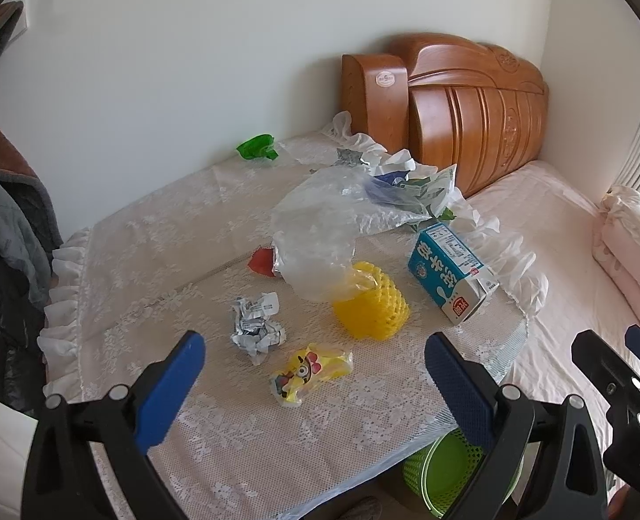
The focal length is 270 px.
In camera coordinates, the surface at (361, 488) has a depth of 724 millimeters.
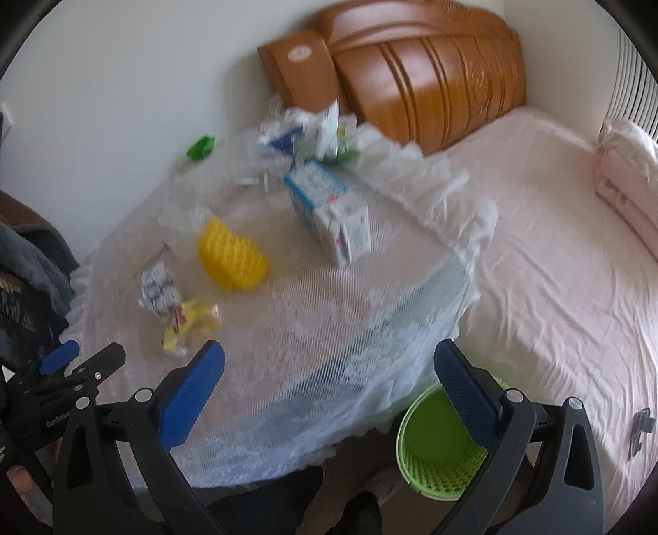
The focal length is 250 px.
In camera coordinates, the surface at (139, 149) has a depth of 428 millimeters.
